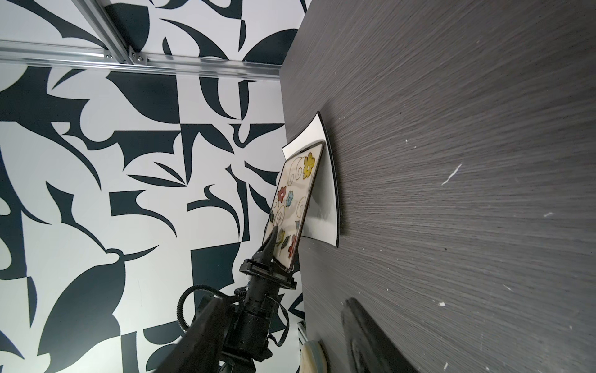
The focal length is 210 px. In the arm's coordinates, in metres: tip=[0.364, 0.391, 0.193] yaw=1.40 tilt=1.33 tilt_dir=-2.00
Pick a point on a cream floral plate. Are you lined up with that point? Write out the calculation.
Cream floral plate: at (291, 199)
Where the gripper would land if lowered vertically: (535, 255)
Offset right in the image ~ -0.313 m
Offset up in the image ~ -0.043 m (as if seen from straight overhead; perspective puts the point's pixel above the landing spot)
Image right, in the arm's axes = (cos(yaw), sin(yaw)) = (cos(1.40), sin(1.40)) = (0.170, 0.985)
Image up, in the arm's axes = (-sin(yaw), cos(yaw)) = (-0.985, 0.170)
Move = offset right * image right + offset up * image up = -0.313 * (0.170, 0.985) + (-0.043) * (-0.985, 0.170) = (-0.011, -0.316) m
New position = tip + move = (0.364, 0.391) + (-0.011, -0.316) = (0.353, 0.075) m
Length of the move = sqrt((-0.011)**2 + (-0.316)**2) = 0.316 m
Lined up (within 0.02 m)? 0.316 >= 0.02, so no
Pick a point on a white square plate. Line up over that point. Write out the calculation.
White square plate: at (325, 193)
Where the gripper would land if lowered vertically: (535, 255)
Offset right in the image ~ -0.257 m
Offset up in the image ~ -0.021 m (as if seen from straight overhead; perspective puts the point's pixel above the landing spot)
Image right, in the arm's axes = (cos(yaw), sin(yaw)) = (cos(1.40), sin(1.40)) = (0.170, 0.985)
Image up, in the arm's axes = (-sin(yaw), cos(yaw)) = (-0.985, 0.170)
Move = offset right * image right + offset up * image up = -0.257 * (0.170, 0.985) + (-0.021) * (-0.985, 0.170) = (-0.023, -0.257) m
New position = tip + move = (0.364, 0.391) + (-0.023, -0.257) = (0.341, 0.134) m
Length of the move = sqrt((-0.023)**2 + (-0.257)**2) = 0.258 m
Lined up to begin with (within 0.02 m)? 0.258 >= 0.02, so no
